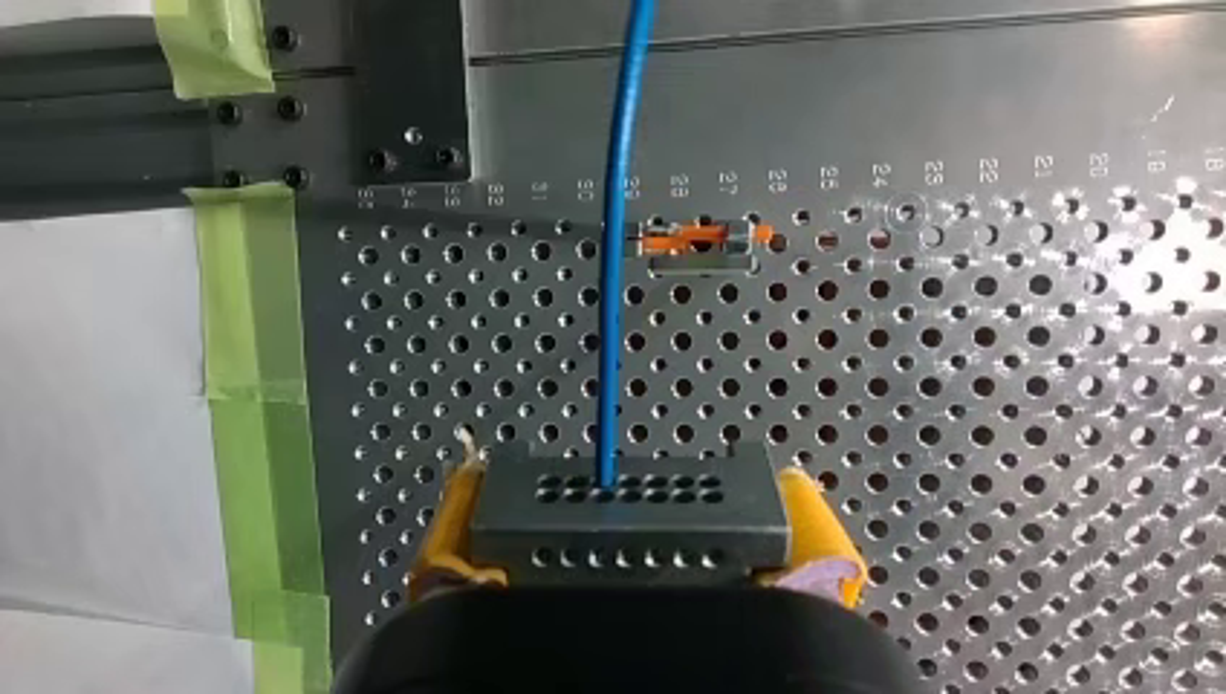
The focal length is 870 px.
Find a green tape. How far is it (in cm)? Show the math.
Location: (209, 30)
Endpoints: (164, 51), (265, 41)
Apparent span = sqrt((265 - 164)^2 + (51 - 41)^2) = 101 px
Physical span: about 4.7 cm
Distance from the camera = focal length * physical span / apparent span = 870 * 4.7 / 101 = 40.5 cm
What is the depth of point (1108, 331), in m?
0.34
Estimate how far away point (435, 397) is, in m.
0.39
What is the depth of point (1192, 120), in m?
0.32
